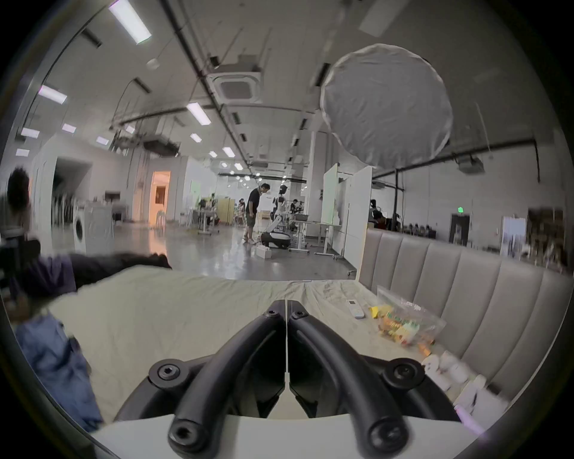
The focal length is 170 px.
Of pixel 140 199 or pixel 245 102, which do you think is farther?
pixel 140 199

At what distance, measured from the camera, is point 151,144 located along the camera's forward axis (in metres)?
4.553

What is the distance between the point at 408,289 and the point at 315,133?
496.0 centimetres

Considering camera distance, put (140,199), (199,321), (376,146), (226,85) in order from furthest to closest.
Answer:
1. (140,199)
2. (226,85)
3. (376,146)
4. (199,321)

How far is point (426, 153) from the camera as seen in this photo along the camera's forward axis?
0.723 m

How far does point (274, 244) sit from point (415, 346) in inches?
158.69

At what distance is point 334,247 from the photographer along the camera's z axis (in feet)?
12.590

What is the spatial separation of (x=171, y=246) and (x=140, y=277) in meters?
3.278

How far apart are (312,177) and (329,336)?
5.623m

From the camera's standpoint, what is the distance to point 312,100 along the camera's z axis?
144.06 inches

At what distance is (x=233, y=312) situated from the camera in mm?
645

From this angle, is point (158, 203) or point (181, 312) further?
point (158, 203)

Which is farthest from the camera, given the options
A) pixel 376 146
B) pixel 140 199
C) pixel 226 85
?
pixel 140 199

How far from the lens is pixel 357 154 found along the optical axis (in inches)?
39.98

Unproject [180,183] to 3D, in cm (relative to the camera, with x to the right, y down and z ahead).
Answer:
(-445.2, -193.3, 599.6)

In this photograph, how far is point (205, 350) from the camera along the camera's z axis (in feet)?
1.266

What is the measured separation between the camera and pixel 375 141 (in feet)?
2.909

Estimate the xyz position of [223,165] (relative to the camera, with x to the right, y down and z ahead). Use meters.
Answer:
(-2.878, -2.911, 7.022)

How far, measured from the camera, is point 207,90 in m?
2.664

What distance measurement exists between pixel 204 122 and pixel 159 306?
5125 mm

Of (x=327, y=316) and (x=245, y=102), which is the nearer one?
(x=327, y=316)

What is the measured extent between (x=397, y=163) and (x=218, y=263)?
2964 millimetres

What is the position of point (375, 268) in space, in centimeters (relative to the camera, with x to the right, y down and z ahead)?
(46.9, 20.3, 80.6)
